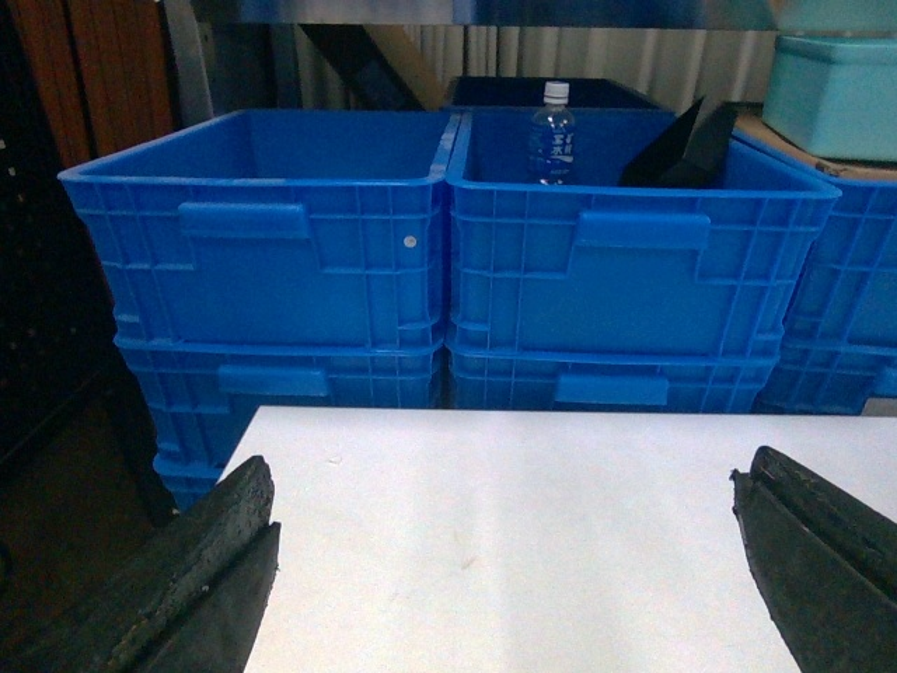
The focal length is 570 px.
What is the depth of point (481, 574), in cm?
37.9
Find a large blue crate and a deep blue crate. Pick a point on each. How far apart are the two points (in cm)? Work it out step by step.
Large blue crate: at (534, 382), depth ≈ 53.9 cm
Deep blue crate: at (203, 393), depth ≈ 55.2 cm
Offset in the image plane ≈ 32.1 cm
Depth offset = 55.2 − 53.9 = 1.3 cm
Total distance = √(offset in the image plane² + depth offset²) = √(32.1² + 1.3²) = 32.1 cm
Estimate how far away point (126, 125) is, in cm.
78.9
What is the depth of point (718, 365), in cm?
51.8
